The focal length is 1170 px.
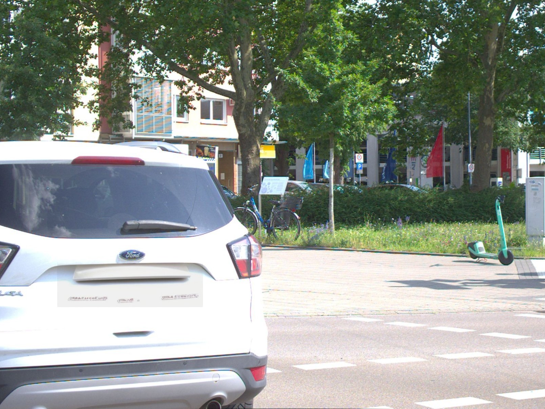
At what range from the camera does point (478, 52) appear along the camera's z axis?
39.8 m

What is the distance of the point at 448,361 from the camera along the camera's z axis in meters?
9.74

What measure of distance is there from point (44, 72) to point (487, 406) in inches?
962

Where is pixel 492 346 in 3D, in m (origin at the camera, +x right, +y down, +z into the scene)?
(2.01, 1.29, 10.63)

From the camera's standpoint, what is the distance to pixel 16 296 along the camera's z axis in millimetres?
4895

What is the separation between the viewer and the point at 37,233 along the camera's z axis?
481 cm

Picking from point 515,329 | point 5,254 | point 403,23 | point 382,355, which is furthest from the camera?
point 403,23

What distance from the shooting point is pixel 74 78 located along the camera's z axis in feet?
122

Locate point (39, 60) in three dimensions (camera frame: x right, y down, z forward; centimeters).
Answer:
(-617, -377, 3097)

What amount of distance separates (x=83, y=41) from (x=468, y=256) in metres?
19.3

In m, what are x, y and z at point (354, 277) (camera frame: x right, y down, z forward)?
(1.25, 1.12, 17.82)

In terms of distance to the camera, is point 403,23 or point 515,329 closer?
point 515,329

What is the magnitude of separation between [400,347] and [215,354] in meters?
5.67

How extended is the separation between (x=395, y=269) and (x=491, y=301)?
13.1ft

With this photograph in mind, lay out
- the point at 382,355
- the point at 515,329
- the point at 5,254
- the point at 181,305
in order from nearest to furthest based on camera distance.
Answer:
the point at 5,254, the point at 181,305, the point at 382,355, the point at 515,329

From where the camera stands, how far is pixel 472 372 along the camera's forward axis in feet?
29.6

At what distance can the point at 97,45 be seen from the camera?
143 ft

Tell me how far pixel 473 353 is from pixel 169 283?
557 centimetres

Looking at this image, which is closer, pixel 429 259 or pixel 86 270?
pixel 86 270

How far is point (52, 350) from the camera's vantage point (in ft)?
16.0

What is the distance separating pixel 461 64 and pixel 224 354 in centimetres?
3961

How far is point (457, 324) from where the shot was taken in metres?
12.6

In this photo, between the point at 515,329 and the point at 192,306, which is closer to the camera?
the point at 192,306
